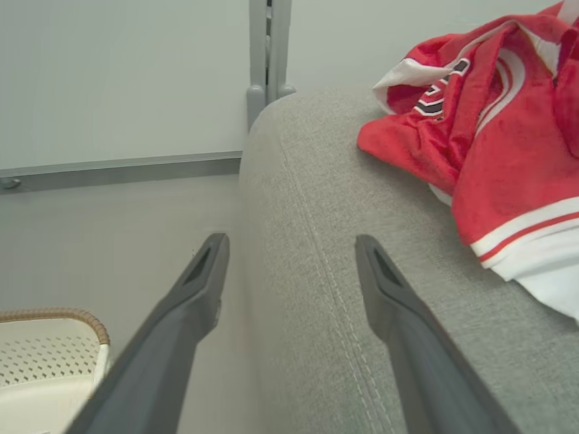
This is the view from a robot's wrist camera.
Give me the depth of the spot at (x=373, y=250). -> Close to 10.4 centimetres.
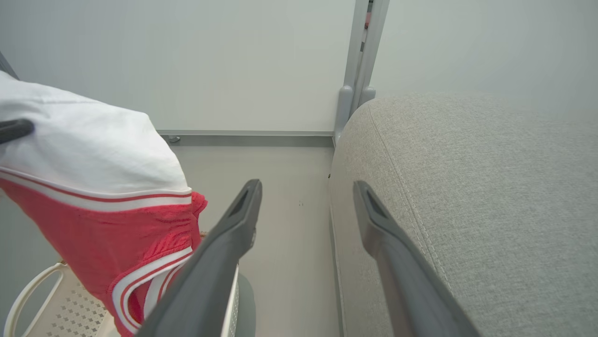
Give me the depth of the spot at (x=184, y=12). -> Close to 52.7 centimetres.
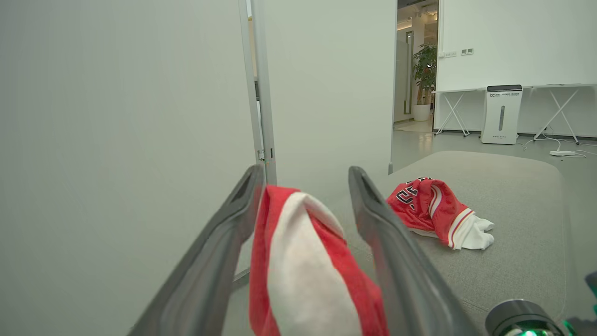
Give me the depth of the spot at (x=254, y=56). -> Close to 72.7 centimetres.
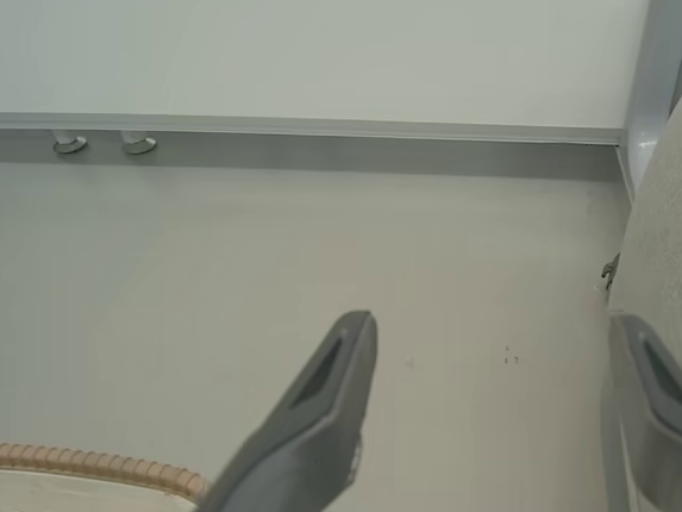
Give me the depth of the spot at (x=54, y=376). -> Close to 53.8 centimetres.
